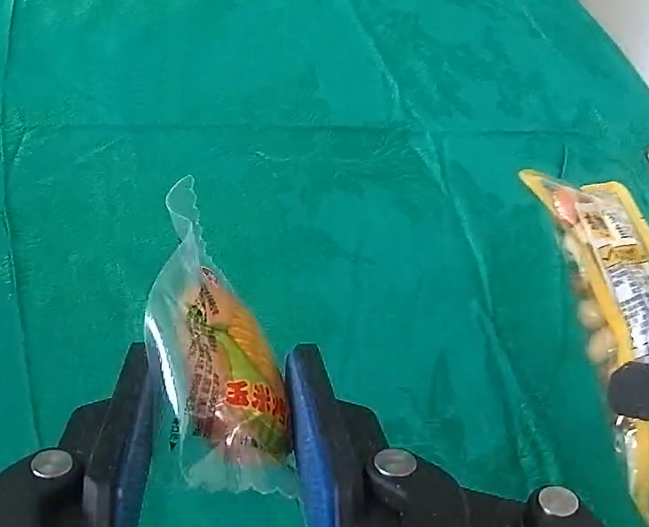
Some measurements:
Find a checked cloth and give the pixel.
I can't tell, because I don't see any checked cloth.
Find the green cloth. Give the pixel, then the depth in centimetres.
(82, 56), 25.6 cm
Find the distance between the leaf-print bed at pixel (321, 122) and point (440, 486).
I'd need a view that shows the leaf-print bed, and this one doesn't.
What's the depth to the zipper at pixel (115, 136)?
I can't see the zipper here.
